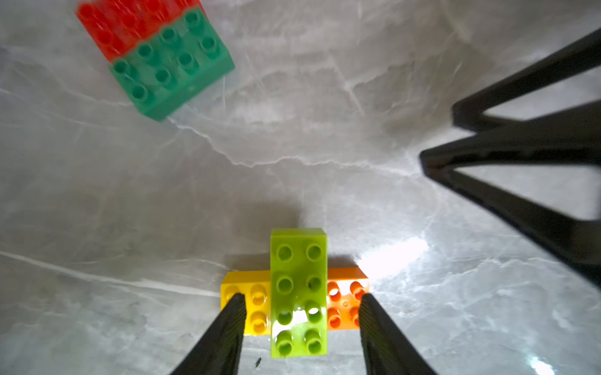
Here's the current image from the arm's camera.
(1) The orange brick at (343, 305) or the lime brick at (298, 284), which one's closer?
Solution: lime brick
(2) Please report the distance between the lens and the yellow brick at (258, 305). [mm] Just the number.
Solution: 135
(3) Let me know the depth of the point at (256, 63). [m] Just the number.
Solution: 0.152
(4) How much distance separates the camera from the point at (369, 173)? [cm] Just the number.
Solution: 16.2
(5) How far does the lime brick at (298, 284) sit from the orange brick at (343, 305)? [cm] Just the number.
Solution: 4.4
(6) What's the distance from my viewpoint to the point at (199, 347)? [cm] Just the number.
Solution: 6.7
